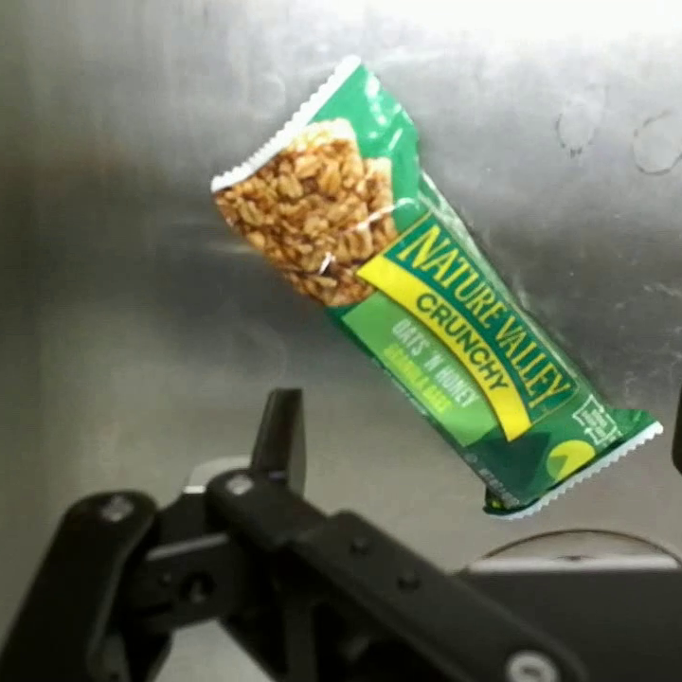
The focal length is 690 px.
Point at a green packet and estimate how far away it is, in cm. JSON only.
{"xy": [334, 205], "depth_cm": 17.3}
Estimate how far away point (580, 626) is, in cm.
8.3
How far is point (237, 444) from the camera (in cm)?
21.4
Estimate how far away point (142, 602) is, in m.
0.099
